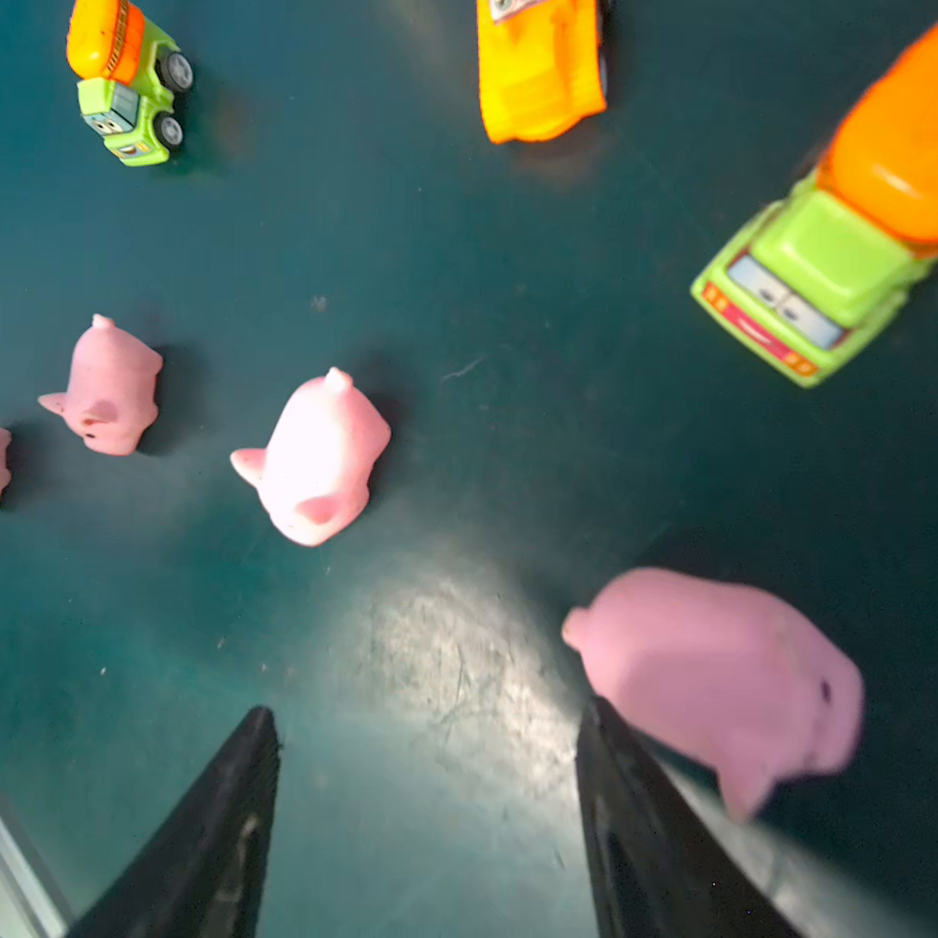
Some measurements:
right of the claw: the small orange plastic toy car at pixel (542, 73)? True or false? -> true
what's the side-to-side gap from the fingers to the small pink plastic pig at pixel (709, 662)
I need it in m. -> right by 0.054
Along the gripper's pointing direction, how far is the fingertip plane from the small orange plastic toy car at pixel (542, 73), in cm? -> 8.4
